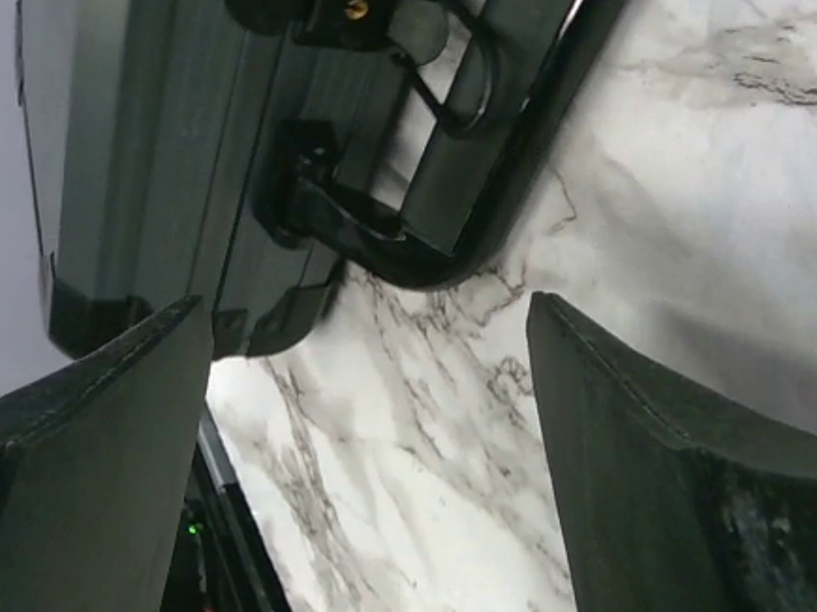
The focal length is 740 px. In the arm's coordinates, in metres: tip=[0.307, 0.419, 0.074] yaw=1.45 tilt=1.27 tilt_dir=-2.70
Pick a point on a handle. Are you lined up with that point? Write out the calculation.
Handle: pixel (554, 2)
Where the gripper would land if it went straight down: (575, 302)
Gap right in the picture ≈ 0.018 m (as if seen from straight overhead; perspective puts the point's pixel left of the landing spot)
Gap up in the picture ≈ 0.064 m
Picture right, in the arm's axes = (cos(yaw), sin(yaw)) = (cos(1.45), sin(1.45)) = (0.121, 0.993)
Picture up, in the arm's axes = (-sin(yaw), cos(yaw)) = (-0.993, 0.121)
Move = gap right × picture right + gap up × picture up = 0.018 × (0.121, 0.993) + 0.064 × (-0.993, 0.121) = (-0.061, 0.026) m
New position = tip + move = (0.307, 0.419) + (-0.061, 0.026) = (0.246, 0.445) m
Distance to move = √((-0.061)² + 0.026²) = 0.066 m
Lined up (within 0.02 m)? 0.066 ≥ 0.02, so no
